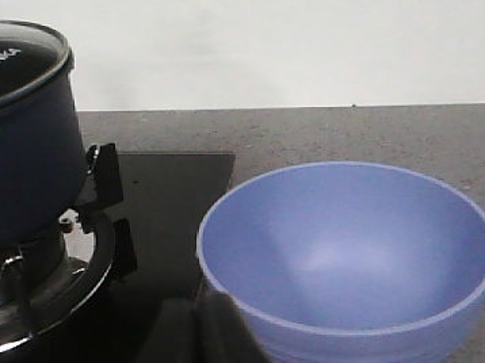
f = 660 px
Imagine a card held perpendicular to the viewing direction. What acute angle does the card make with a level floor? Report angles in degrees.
roughly 59°

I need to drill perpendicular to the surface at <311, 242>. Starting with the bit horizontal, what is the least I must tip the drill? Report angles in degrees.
roughly 31°

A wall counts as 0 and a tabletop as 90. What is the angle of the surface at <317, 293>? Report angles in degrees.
roughly 75°

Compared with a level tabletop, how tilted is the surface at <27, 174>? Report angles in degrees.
roughly 87°

